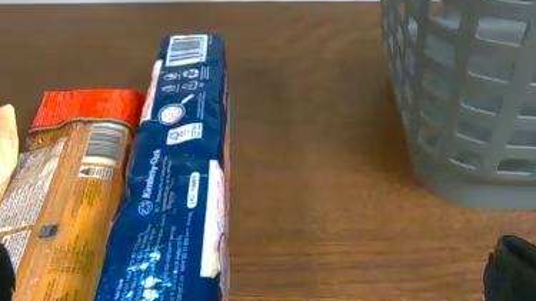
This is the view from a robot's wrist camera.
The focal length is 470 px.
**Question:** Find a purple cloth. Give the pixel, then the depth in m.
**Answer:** This photo doesn't show any purple cloth.

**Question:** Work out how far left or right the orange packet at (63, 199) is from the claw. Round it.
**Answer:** Laterally, the orange packet at (63, 199) lies away from the gripper tips by 0.13 m to the left.

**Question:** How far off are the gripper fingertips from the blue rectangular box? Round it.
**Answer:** The straight-line distance between the gripper tips and the blue rectangular box is 0.13 m.

